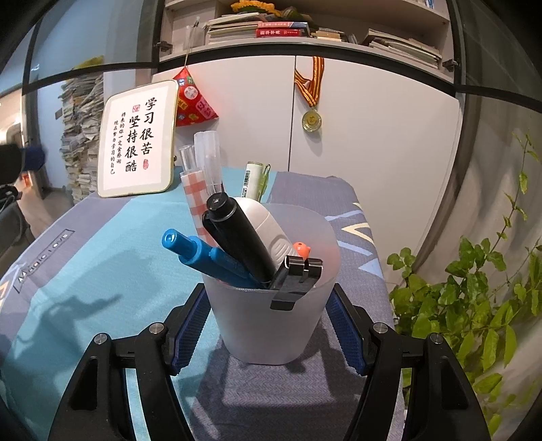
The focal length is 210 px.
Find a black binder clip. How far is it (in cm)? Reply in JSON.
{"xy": [294, 281], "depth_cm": 6.3}
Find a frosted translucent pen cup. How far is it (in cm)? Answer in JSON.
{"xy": [267, 325], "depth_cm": 9.5}
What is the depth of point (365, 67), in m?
0.39
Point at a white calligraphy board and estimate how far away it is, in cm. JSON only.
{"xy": [139, 149], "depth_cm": 33.0}
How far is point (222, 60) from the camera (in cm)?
45.8
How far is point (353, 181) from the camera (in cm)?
58.4
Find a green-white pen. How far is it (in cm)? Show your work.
Location: (254, 179)
Edge pixels: (243, 179), (267, 183)
Size in the image = √((267 − 243)² + (183 − 179)²) = 24 px
Physical size ≈ 1.4 cm
Distance from the camera = focal length × physical size / size in the image = 210 × 1.4 / 24 = 12.2 cm
